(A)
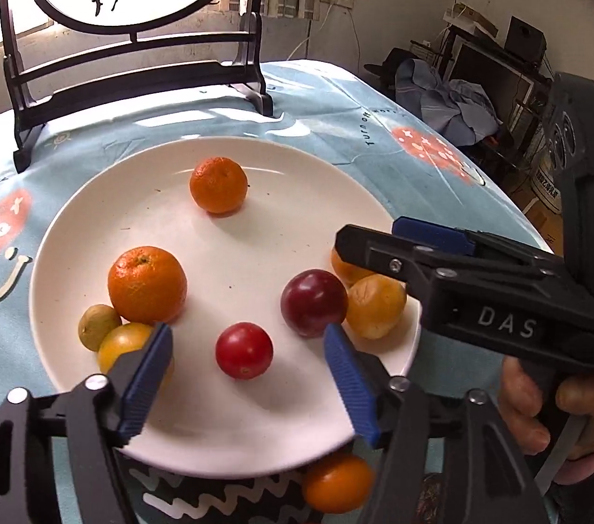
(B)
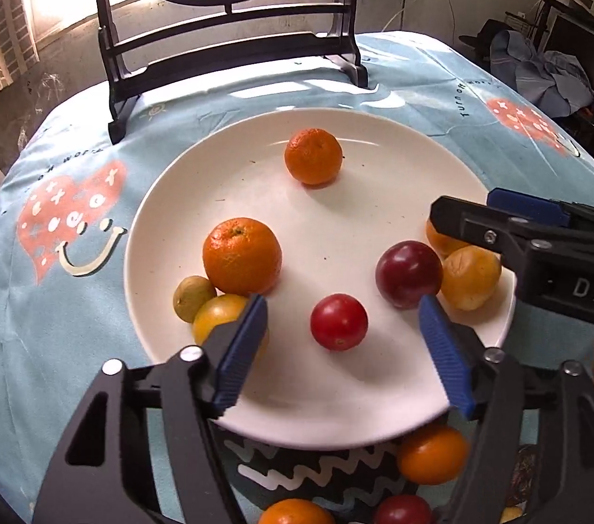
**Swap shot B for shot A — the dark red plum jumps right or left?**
left

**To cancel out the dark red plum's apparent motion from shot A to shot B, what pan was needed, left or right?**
right

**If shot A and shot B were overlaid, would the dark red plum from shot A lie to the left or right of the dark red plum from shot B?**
left

